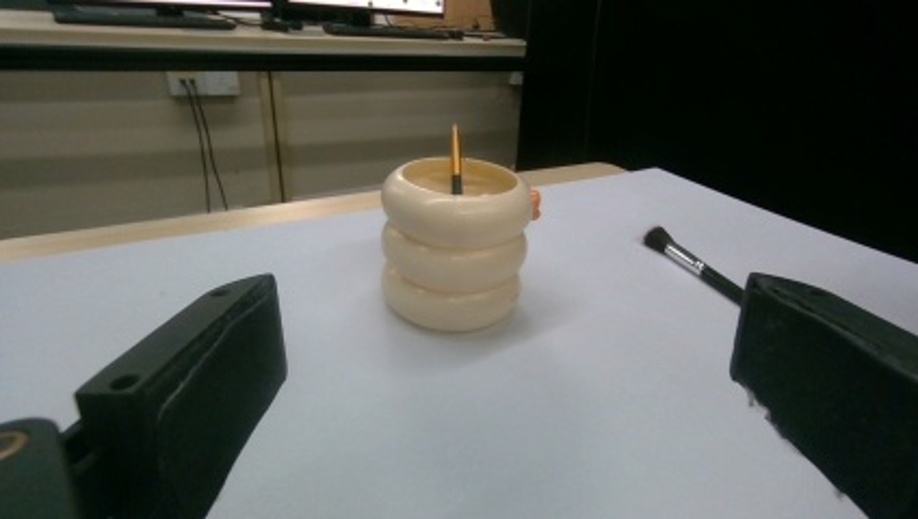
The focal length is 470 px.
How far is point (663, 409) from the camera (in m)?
0.276
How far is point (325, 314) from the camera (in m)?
0.330
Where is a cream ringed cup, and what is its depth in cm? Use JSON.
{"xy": [455, 258], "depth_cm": 29.3}
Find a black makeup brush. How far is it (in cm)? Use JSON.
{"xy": [691, 262], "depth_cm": 42.9}
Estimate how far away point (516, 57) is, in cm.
138.2
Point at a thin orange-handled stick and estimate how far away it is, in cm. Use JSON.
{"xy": [455, 158], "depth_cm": 34.1}
